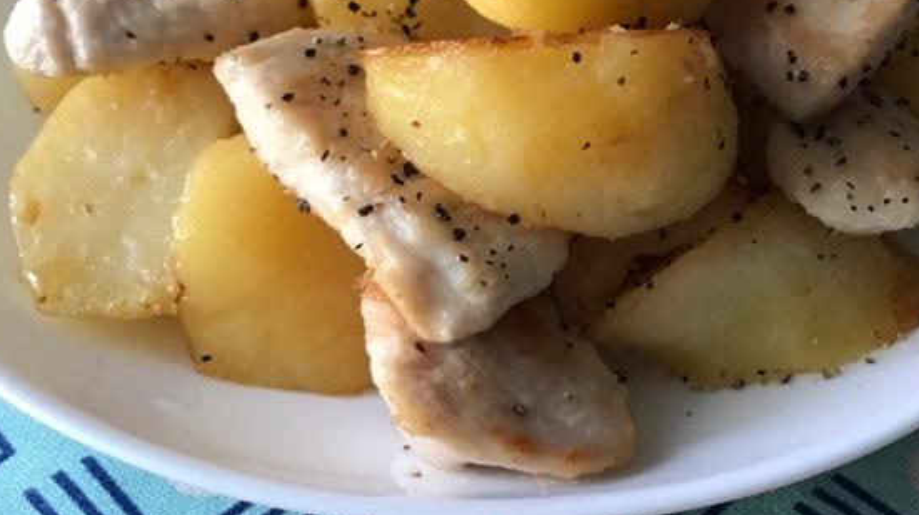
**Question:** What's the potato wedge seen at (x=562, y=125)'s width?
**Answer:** Probably around 3.2 centimeters.

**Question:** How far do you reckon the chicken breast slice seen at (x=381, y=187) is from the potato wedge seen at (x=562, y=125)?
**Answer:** Around 3.3 centimeters.

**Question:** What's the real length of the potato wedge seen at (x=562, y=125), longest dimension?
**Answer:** Around 6.2 centimeters long.

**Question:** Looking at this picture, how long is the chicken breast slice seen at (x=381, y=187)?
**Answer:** About 6.3 centimeters, I think.

